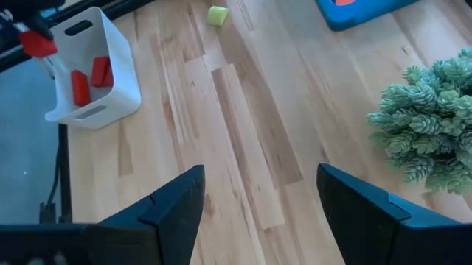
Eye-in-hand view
Measured from the fingertips, the yellow-green block is 41.6 centimeters away.
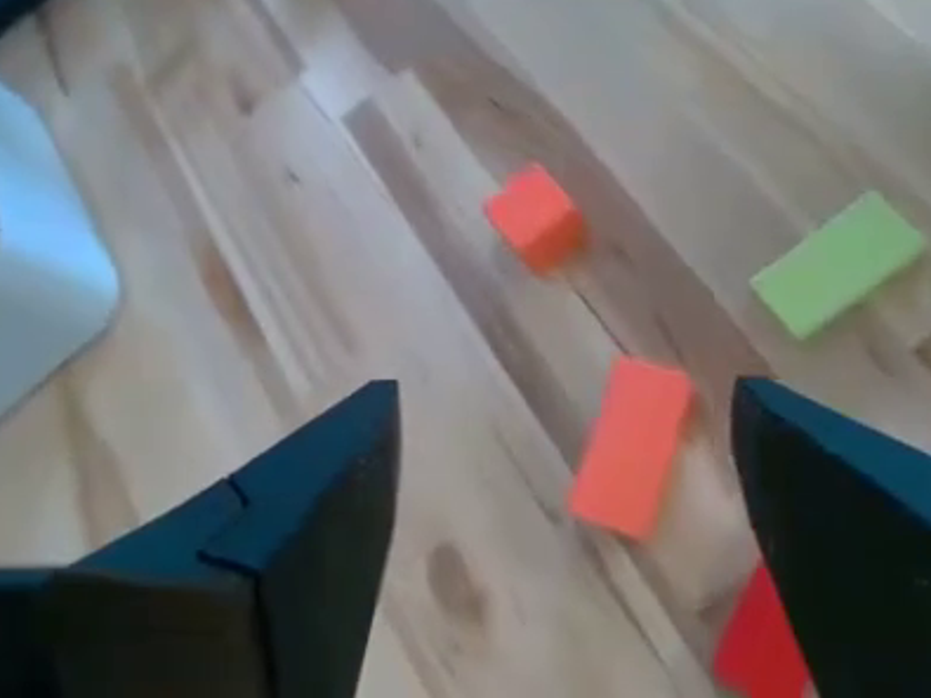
Measured from the fingertips, the orange-red bar at <630, 446> is 17.5 centimeters away.
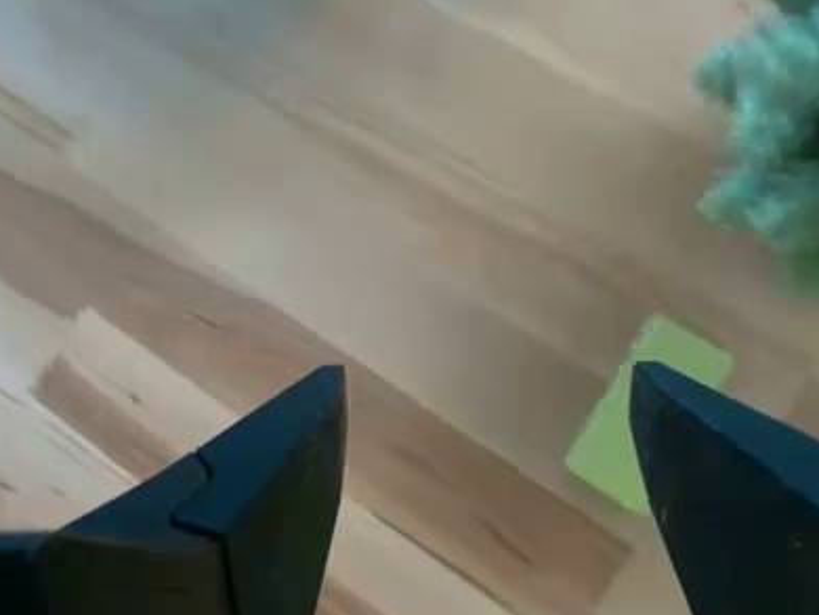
Measured from the fingertips, the loose yellow-green block at <607, 446> is 13.3 centimeters away.
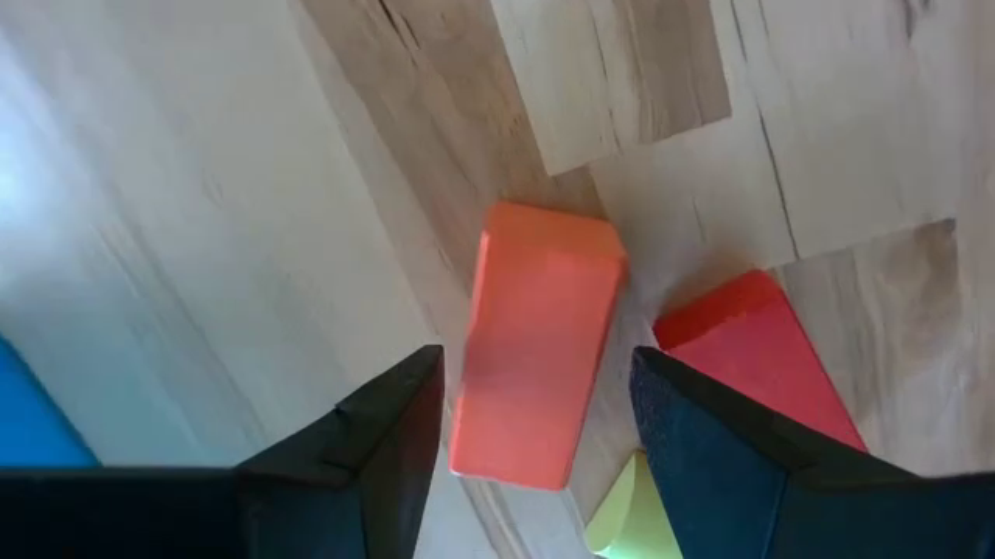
Measured from the fingertips, the red block at <759, 361> is 5.2 centimeters away.
